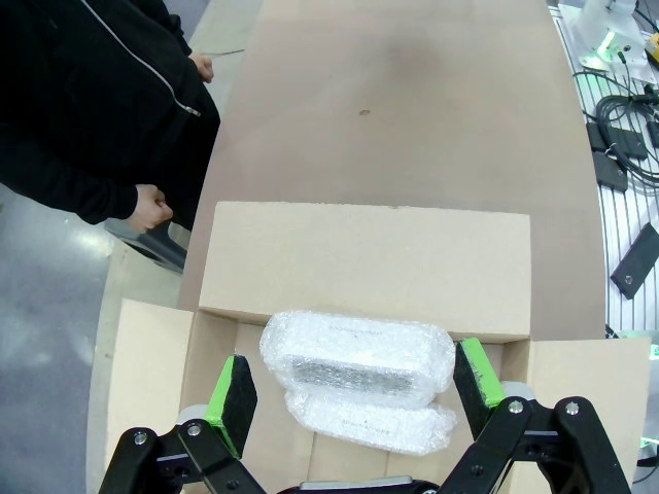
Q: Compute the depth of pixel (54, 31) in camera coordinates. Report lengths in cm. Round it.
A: 35 cm
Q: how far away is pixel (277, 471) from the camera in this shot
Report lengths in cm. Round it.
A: 42 cm
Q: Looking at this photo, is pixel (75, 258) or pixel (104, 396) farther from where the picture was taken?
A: pixel (75, 258)
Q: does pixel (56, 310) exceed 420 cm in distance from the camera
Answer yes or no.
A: no
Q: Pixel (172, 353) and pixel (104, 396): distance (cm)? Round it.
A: 156 cm
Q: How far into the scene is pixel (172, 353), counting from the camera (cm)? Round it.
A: 38 cm
